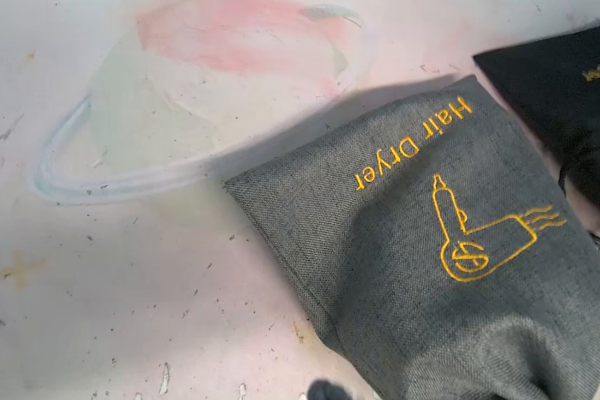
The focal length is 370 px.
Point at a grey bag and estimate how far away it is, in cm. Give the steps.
Location: (415, 221)
Endpoints: (330, 347), (565, 200)
Span in the image = sqrt((565 - 330)^2 + (347 - 200)^2) = 277 px
Real span: about 15.6 cm
Distance = focal length * real span / span in the image = 370 * 15.6 / 277 = 20.8 cm
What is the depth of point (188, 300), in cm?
23.1
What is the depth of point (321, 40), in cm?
30.9
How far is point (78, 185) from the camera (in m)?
0.239
